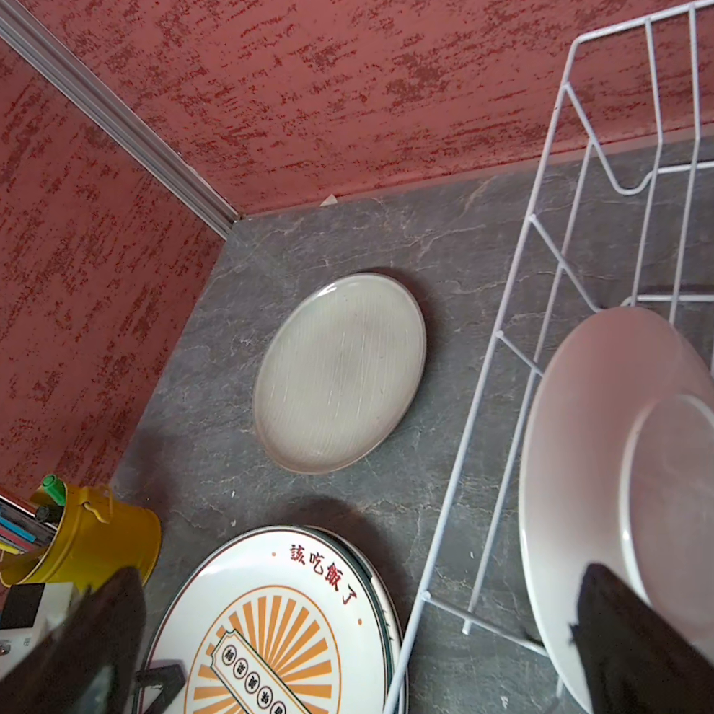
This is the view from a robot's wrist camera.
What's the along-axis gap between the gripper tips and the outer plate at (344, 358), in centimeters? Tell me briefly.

Approximately 37.2 centimetres.

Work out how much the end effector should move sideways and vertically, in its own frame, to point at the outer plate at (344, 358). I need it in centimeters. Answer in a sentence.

Move the gripper 1.3 centimetres left and 16.6 centimetres down.

